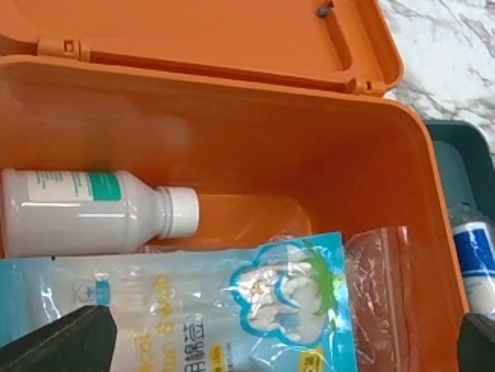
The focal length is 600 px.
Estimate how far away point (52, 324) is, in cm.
13.0
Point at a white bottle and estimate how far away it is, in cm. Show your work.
Pixel: (55, 214)
Edges: (2, 212), (198, 212)
Span in the image = 198 − 2 = 196 px
Physical span ≈ 9.9 cm
Distance = focal length × physical span ÷ span in the image = 600 × 9.9 ÷ 196 = 30.3 cm
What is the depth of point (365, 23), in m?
0.354
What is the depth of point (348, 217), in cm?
37.1
